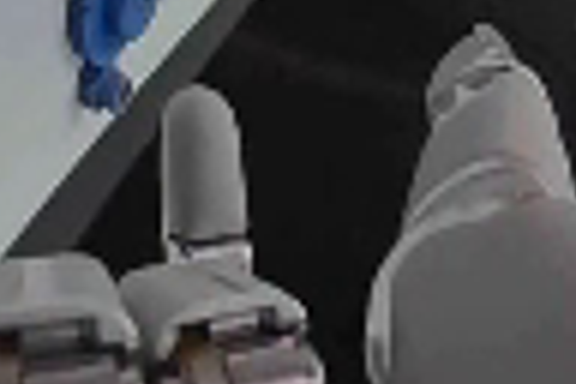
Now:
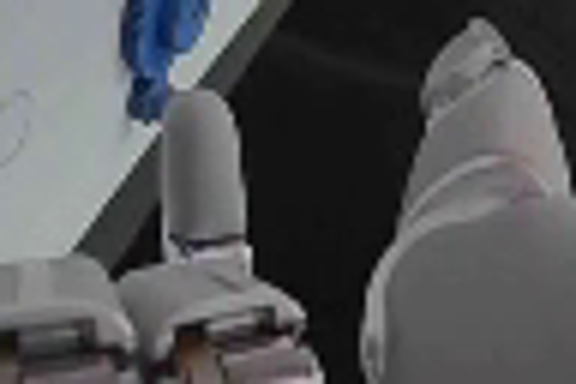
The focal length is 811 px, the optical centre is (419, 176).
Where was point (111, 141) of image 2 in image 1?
[58, 125]
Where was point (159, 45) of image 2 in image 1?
[106, 30]
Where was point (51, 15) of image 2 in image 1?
out of view
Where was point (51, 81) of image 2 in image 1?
out of view
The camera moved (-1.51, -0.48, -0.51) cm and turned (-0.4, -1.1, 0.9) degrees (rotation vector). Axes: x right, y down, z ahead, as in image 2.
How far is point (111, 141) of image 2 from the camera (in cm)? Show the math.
Same point in image 1: (58, 125)
Lens distortion: too large to triangulate
Depth ≈ 32.4 cm
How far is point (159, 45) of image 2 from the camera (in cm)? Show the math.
Same point in image 1: (106, 30)
Lens distortion: too large to triangulate
Depth ≈ 31.2 cm
